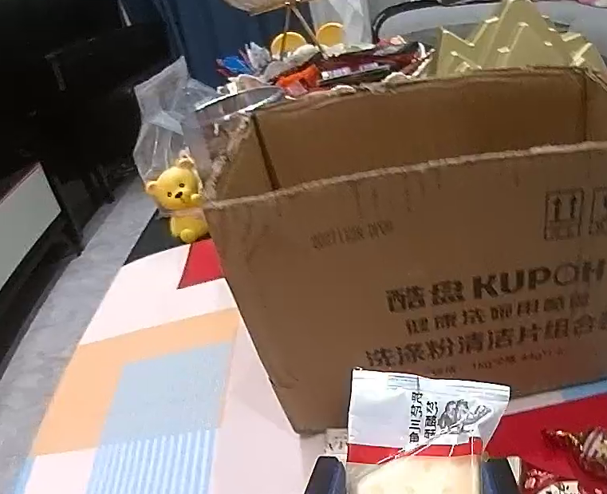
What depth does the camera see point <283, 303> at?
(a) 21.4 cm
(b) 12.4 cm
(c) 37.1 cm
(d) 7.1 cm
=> (a)
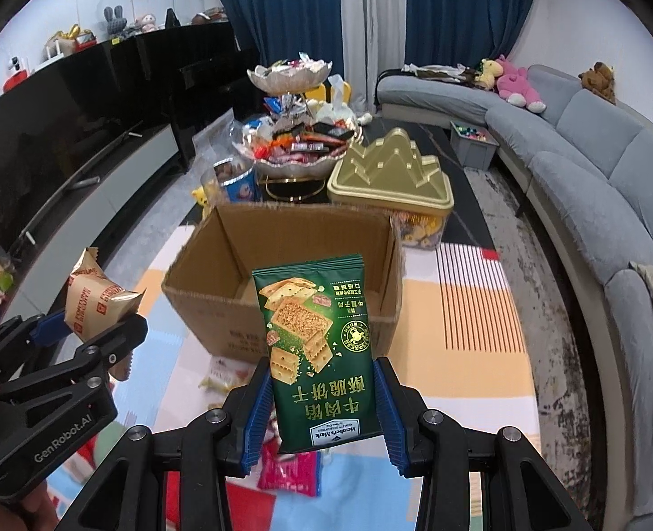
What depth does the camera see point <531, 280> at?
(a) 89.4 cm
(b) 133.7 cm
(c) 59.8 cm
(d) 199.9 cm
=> (a)
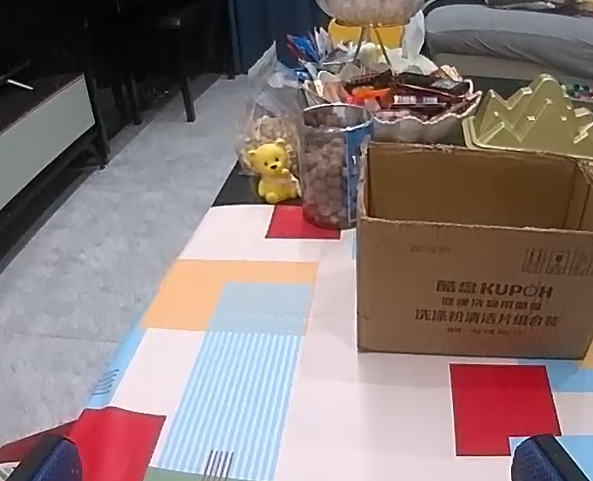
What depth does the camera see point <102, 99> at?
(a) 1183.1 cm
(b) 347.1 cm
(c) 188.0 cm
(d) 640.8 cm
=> (c)
